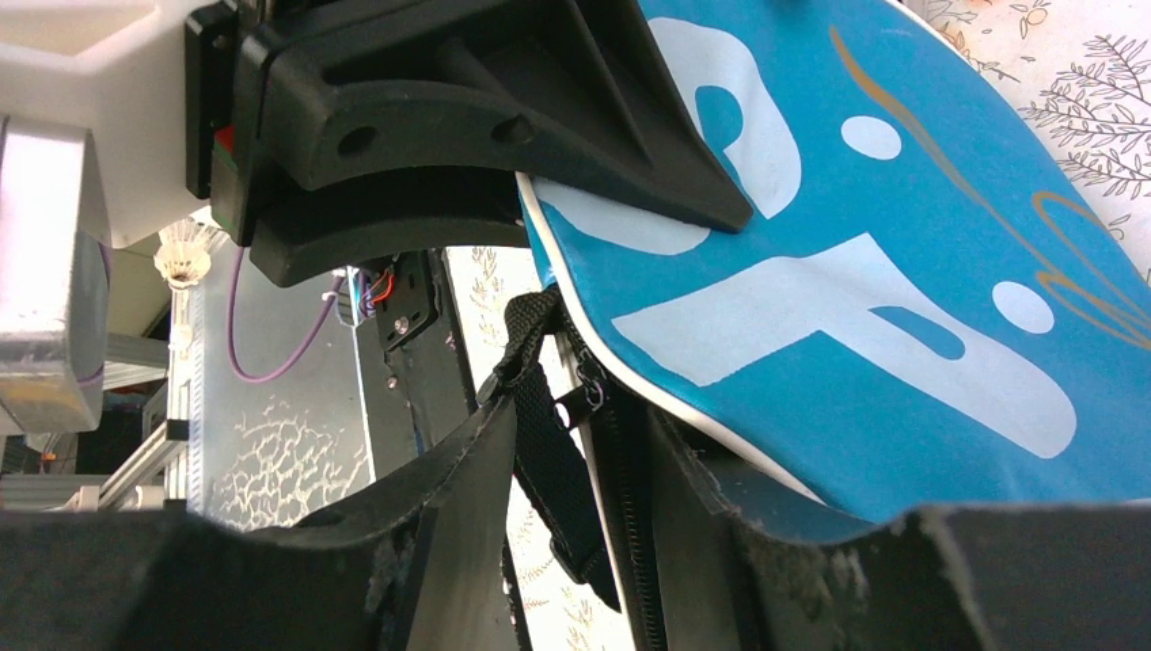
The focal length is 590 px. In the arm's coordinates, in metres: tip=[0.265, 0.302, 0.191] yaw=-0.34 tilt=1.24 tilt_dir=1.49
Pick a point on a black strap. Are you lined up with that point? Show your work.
Black strap: pixel (553, 478)
Going straight down, the gripper lands at: (578, 404)
Offset right in the picture ≈ -0.004 m
Offset up in the picture ≈ -0.018 m
Picture right, in the arm's axes = (cos(yaw), sin(yaw)) = (cos(-0.34), sin(-0.34)) = (0.943, -0.333)
Picture up, in the arm's axes = (-sin(yaw), cos(yaw)) = (0.333, 0.943)
Move = offset right * picture right + offset up * picture up = -0.004 * (0.943, -0.333) + (-0.018) * (0.333, 0.943) = (-0.010, -0.016) m
New position = tip + move = (0.265, 0.302) + (-0.010, -0.016) = (0.255, 0.286) m
Distance to move = sqrt((-0.010)^2 + (-0.016)^2) = 0.019 m
Lined up (within 0.02 m)? 0.019 < 0.02, so yes
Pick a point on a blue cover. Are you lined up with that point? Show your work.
Blue cover: pixel (904, 332)
Going straight down, the gripper lands at: (578, 404)
Offset right in the picture ≈ 0.070 m
Offset up in the picture ≈ 0.016 m
Picture right, in the arm's axes = (cos(yaw), sin(yaw)) = (cos(-0.34), sin(-0.34)) = (0.943, -0.333)
Picture up, in the arm's axes = (-sin(yaw), cos(yaw)) = (0.333, 0.943)
Move = offset right * picture right + offset up * picture up = 0.070 * (0.943, -0.333) + 0.016 * (0.333, 0.943) = (0.071, -0.008) m
New position = tip + move = (0.265, 0.302) + (0.071, -0.008) = (0.336, 0.294) m
Distance to move = sqrt(0.071^2 + (-0.008)^2) = 0.071 m
Lined up (within 0.02 m)? 0.071 >= 0.02, so no
